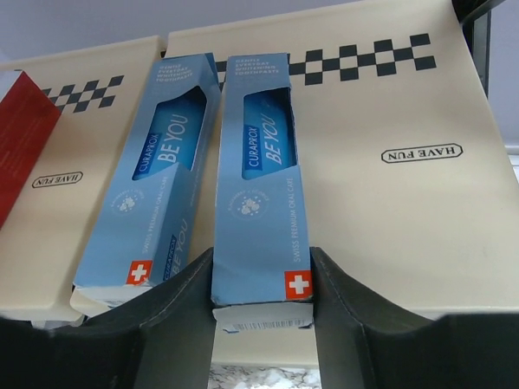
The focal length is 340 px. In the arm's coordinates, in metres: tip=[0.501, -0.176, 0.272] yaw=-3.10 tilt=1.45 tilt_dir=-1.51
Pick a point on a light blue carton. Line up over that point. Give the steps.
Light blue carton: pixel (137, 247)
Spot straight below the gripper: (265, 254)
Gap right in the picture ≈ -0.053 m
Gap up in the picture ≈ 0.001 m
Picture right, in the arm's axes = (cos(yaw), sin(yaw)) = (cos(-3.10), sin(-3.10)) = (-0.999, -0.042)
Picture up, in the arm's axes = (-sin(yaw), cos(yaw)) = (0.042, -0.999)
Move = gap right × picture right + gap up × picture up = -0.053 × (-0.999, -0.042) + 0.001 × (0.042, -0.999) = (0.053, 0.001) m
New position = tip + move = (0.501, -0.176) + (0.053, 0.001) = (0.554, -0.175) m
Length of the move = √(0.053² + 0.001²) = 0.053 m
Lined up before moving (within 0.02 m)? 0.053 ≥ 0.02, so no
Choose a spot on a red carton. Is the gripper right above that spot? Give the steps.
Red carton: pixel (29, 116)
Spot straight below the gripper: (265, 254)
Gap right in the picture ≈ -0.179 m
Gap up in the picture ≈ 0.127 m
Picture right, in the arm's axes = (cos(yaw), sin(yaw)) = (cos(-3.10), sin(-3.10)) = (-0.999, -0.042)
Picture up, in the arm's axes = (-sin(yaw), cos(yaw)) = (0.042, -0.999)
Move = gap right × picture right + gap up × picture up = -0.179 × (-0.999, -0.042) + 0.127 × (0.042, -0.999) = (0.184, -0.119) m
New position = tip + move = (0.501, -0.176) + (0.184, -0.119) = (0.685, -0.295) m
Length of the move = √(0.184² + (-0.119)²) = 0.219 m
Lined up (within 0.02 m)? 0.219 ≥ 0.02, so no
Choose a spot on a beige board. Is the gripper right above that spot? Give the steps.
Beige board: pixel (97, 82)
Spot straight below the gripper: (265, 254)
Gap right in the picture ≈ -0.153 m
Gap up in the picture ≈ 0.182 m
Picture right, in the arm's axes = (cos(yaw), sin(yaw)) = (cos(-3.10), sin(-3.10)) = (-0.999, -0.042)
Picture up, in the arm's axes = (-sin(yaw), cos(yaw)) = (0.042, -0.999)
Move = gap right × picture right + gap up × picture up = -0.153 × (-0.999, -0.042) + 0.182 × (0.042, -0.999) = (0.160, -0.175) m
New position = tip + move = (0.501, -0.176) + (0.160, -0.175) = (0.661, -0.351) m
Length of the move = √(0.160² + (-0.175)²) = 0.237 m
Lined up (within 0.02 m)? 0.237 ≥ 0.02, so no
